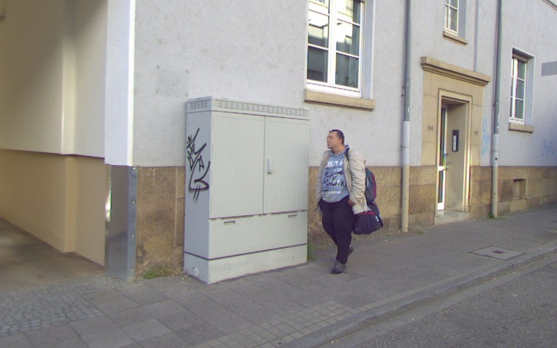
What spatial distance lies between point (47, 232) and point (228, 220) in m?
3.17

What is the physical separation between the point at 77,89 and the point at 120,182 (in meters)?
1.75

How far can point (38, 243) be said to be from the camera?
6429 mm

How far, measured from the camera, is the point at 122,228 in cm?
490

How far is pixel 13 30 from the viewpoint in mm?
7654

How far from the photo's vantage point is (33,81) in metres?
6.82

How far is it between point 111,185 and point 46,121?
2.14 m

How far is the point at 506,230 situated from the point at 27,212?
7981 mm

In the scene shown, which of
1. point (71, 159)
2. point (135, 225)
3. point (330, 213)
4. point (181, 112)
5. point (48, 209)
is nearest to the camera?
point (135, 225)

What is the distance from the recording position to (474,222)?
8.90 metres

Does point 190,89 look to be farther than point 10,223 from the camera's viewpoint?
No

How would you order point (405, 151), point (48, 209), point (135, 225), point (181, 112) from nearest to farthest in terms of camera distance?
point (135, 225)
point (181, 112)
point (48, 209)
point (405, 151)

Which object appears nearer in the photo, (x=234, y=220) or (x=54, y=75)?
(x=234, y=220)

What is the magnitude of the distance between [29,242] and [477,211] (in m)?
8.24

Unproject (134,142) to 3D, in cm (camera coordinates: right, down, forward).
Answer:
(-146, -31, 481)

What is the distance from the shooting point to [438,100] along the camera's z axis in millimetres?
8526

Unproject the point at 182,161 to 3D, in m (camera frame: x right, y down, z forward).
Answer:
(-1.04, -0.13, 5.17)

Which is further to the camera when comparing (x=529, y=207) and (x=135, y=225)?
(x=529, y=207)

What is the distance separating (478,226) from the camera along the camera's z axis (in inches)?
335

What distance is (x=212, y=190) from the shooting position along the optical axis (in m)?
4.75

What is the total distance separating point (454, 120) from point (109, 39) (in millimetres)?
7247

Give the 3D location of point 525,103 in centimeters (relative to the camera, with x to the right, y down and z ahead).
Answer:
(643, -177, 1177)

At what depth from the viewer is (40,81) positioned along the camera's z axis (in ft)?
21.5
